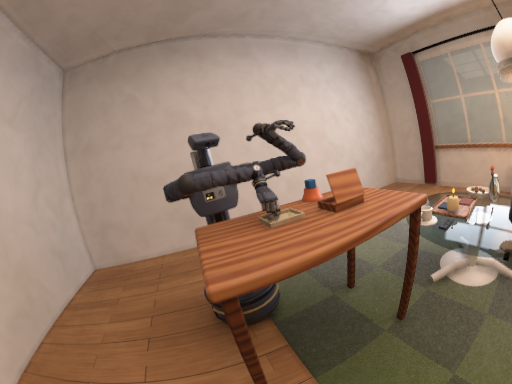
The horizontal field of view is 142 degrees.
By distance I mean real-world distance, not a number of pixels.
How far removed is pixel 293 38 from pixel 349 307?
4.143 m

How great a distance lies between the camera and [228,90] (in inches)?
111.29

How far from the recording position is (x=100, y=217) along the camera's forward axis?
2.369 meters

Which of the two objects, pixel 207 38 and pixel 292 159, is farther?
pixel 207 38

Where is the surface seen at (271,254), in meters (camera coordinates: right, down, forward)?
(0.044, 0.179, 0.572)

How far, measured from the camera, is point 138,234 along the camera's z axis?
8.473ft

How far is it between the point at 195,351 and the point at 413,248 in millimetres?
1387

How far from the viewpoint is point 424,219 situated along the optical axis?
104.9 cm

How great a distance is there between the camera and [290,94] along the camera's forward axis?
124.36 inches

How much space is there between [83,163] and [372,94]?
567.7cm

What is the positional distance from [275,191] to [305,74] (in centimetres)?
218.4

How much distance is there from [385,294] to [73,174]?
384.6 centimetres

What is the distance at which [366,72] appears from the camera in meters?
3.739

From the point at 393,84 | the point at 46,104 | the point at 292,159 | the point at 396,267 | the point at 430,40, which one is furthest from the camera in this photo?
the point at 393,84

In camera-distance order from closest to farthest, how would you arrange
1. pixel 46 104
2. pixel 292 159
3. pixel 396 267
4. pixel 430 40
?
pixel 292 159 < pixel 396 267 < pixel 46 104 < pixel 430 40

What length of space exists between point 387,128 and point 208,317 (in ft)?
16.562

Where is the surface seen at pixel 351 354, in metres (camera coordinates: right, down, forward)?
(0.506, 0.861, 0.771)

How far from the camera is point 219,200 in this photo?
1148 millimetres

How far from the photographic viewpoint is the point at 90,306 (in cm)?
143.3

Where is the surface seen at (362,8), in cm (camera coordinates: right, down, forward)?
(168.5, -290.4, 202.4)

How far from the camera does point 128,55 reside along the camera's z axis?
2.245 metres

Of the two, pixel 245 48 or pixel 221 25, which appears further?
pixel 245 48
